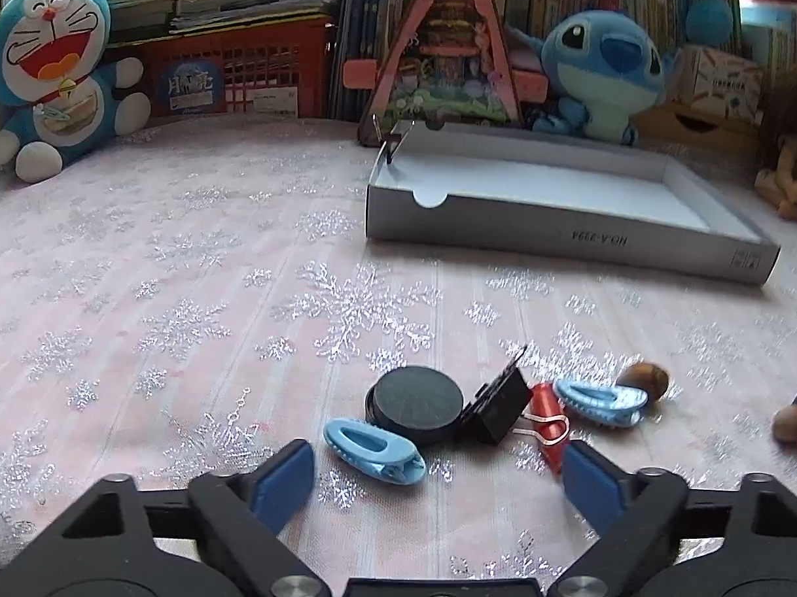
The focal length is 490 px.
If the gripper fingers can only open to 6 cm, is the black round disc seen at (414, 402) too wide to fit between them?
A. No B. Yes
A
Which side of the black round disc seen at (414, 402) is the shallow white box seen at (570, 193) on in the image, left or right?
A. left B. right
B
Down or up in the picture: which way must the black round disc seen at (414, 402) go to end up at the shallow white box seen at (570, 193)?
A. down B. up
B
Pick farther or closer: relative to the camera, which way must the black round disc seen at (414, 402) move to reach the shallow white box seen at (570, 193)?
A. closer B. farther
B
